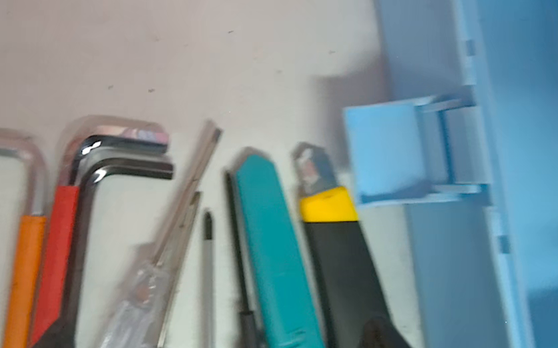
The estimated depth of the surface at <58, 12> from the camera is 0.207 metres.
The estimated depth of the surface at <401, 199> from the camera is 0.239 metres.
The estimated depth of the surface at <386, 125> from the camera is 0.239 metres.
The estimated depth of the surface at <389, 262> from the camera is 0.277 metres.
The estimated depth of the surface at <512, 111> from the camera is 0.310 metres.
The estimated depth of the surface at <89, 316> from the camera is 0.216 metres.
The actual distance between the surface at <389, 262> and the surface at <263, 9> is close to 0.152 metres.
